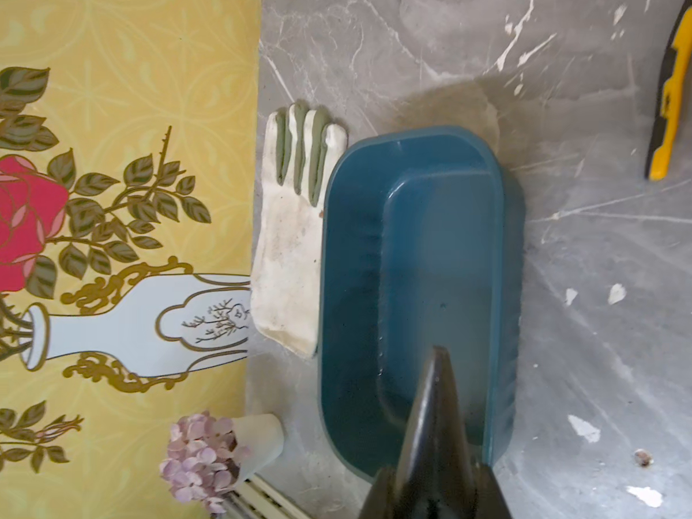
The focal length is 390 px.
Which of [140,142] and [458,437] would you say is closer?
[458,437]

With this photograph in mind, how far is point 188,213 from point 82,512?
35.0 cm

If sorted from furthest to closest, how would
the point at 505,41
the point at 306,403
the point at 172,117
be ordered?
1. the point at 172,117
2. the point at 306,403
3. the point at 505,41

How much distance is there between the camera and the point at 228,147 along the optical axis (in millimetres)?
594

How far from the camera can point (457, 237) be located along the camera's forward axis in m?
0.308

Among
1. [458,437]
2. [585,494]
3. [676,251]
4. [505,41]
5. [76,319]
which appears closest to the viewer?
[458,437]

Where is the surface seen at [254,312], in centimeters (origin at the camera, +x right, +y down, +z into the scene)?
(-10.9, 6.3, 52.9)

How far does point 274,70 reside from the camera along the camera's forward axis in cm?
51.5

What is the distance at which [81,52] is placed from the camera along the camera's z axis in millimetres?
492

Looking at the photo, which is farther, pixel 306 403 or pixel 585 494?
pixel 306 403

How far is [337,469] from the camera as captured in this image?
420 millimetres

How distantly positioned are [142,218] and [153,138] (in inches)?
3.62

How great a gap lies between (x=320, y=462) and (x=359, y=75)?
15.17 inches

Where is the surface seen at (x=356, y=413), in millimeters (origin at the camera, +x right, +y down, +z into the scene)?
(13, 127, 346)

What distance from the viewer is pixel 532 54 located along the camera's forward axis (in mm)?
266

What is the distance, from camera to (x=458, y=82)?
312 mm

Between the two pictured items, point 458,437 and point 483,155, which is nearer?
point 458,437

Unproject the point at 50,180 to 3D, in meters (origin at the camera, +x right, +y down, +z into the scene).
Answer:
(-0.300, -0.076, 0.483)

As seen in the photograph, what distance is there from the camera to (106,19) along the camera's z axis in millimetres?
502

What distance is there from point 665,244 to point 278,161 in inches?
15.96

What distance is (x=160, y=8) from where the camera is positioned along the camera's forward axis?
1.737ft

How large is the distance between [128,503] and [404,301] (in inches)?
17.89

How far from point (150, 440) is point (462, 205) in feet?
1.646
